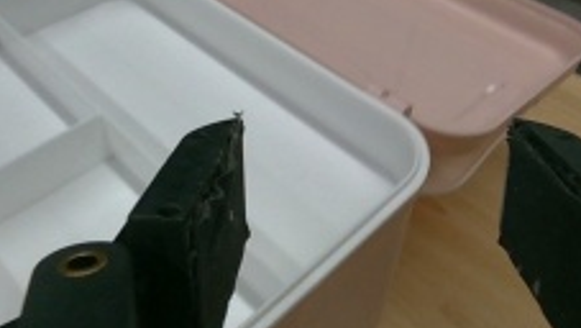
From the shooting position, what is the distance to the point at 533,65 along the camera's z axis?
0.973ft

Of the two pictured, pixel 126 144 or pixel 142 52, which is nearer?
pixel 126 144

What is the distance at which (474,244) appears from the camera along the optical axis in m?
0.323

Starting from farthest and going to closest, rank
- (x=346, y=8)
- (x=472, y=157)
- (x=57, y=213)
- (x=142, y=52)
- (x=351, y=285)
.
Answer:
(x=346, y=8) → (x=142, y=52) → (x=472, y=157) → (x=57, y=213) → (x=351, y=285)

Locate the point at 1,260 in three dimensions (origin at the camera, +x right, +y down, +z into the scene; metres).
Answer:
(-0.100, 0.033, 0.203)

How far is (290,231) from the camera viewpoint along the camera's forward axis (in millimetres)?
206

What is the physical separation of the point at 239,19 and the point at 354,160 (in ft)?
0.285

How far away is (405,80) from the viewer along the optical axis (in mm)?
290

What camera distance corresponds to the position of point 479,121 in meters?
0.246

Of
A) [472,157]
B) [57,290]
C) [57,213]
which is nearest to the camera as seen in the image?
[57,290]

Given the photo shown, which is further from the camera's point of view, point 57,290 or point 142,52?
point 142,52

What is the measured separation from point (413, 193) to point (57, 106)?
0.160 metres

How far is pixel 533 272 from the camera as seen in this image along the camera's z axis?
0.287ft

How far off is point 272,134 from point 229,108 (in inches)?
1.01

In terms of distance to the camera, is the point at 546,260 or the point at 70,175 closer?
the point at 546,260

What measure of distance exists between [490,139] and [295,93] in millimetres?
87

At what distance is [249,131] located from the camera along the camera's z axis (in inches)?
9.45

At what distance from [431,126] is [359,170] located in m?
0.035

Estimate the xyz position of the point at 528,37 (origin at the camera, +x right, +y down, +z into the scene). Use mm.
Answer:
(139, -74, 311)

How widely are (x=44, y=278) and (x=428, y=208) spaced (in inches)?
11.70

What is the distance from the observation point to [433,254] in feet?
1.048

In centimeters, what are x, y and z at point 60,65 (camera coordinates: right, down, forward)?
(-10.9, -4.7, 26.9)

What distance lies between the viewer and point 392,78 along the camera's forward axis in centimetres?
29.1
